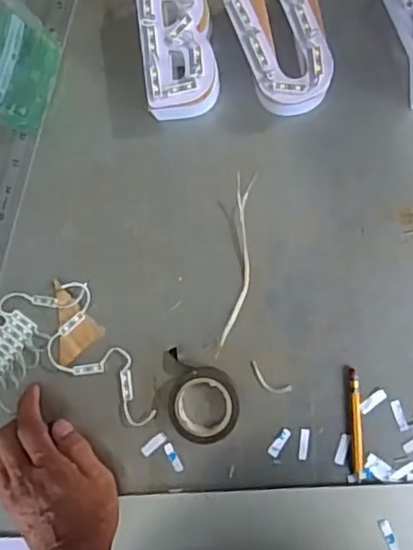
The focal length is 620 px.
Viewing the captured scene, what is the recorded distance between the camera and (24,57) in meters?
0.49

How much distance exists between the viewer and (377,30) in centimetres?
54.2

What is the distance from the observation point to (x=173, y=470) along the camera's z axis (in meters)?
0.56

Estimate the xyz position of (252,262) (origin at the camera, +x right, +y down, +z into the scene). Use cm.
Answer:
(4.0, -1.2, 55.1)

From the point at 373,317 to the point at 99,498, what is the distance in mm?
273

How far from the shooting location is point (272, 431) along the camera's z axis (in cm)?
55.1

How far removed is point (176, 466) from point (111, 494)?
0.06 metres

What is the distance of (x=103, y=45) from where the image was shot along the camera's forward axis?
55.8 cm

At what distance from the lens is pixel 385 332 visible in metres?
0.54

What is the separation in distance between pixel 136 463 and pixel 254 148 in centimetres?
29.5

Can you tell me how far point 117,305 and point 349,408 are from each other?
219mm

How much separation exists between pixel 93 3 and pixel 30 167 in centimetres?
16.3

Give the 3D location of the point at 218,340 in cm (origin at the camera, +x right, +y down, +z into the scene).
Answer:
(1.0, 5.7, 55.3)

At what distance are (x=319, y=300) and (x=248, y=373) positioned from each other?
3.49 inches

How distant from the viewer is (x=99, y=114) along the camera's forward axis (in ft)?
1.84

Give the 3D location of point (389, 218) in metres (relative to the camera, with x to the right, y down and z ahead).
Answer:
(0.158, -0.050, 0.537)

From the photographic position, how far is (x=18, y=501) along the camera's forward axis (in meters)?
0.53

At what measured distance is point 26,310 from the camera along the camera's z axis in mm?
567

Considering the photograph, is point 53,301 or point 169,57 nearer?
point 169,57

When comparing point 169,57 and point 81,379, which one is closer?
point 169,57
